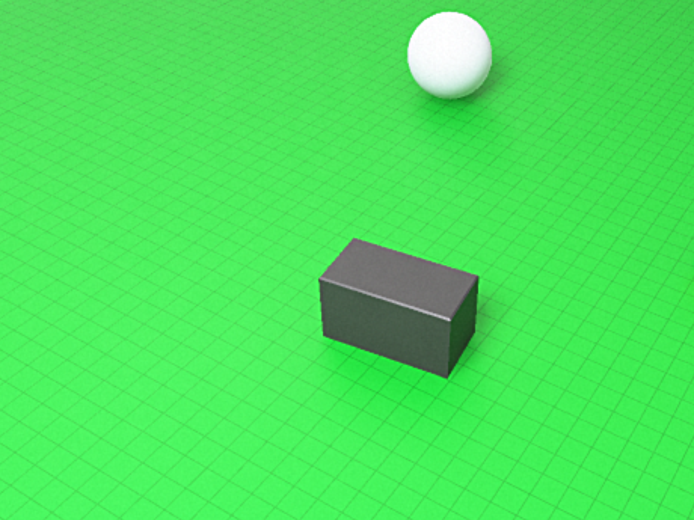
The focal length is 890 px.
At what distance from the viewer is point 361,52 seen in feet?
2.19

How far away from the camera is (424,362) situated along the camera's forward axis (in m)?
0.41

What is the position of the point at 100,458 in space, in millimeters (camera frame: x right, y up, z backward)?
(-101, -83, -387)

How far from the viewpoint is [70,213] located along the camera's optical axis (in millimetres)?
521

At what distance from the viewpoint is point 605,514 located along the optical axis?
35.1 cm

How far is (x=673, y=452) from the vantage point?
0.37 metres

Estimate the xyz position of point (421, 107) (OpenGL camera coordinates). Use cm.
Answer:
(5.1, 10.3, -60.2)

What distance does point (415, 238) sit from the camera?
49.3cm

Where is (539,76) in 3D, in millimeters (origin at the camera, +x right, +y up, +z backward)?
(139, 133, -633)

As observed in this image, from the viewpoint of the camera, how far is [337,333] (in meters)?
0.43

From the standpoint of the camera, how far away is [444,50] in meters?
0.57

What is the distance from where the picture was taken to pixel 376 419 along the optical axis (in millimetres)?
395
